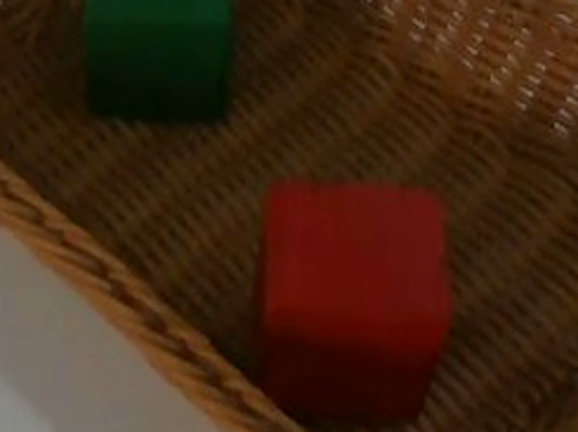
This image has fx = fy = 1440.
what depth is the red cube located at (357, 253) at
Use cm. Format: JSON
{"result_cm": 40.7}
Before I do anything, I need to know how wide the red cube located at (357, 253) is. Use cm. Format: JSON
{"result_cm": 5.1}
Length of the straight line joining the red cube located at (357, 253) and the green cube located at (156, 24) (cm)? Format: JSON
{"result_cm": 11.1}
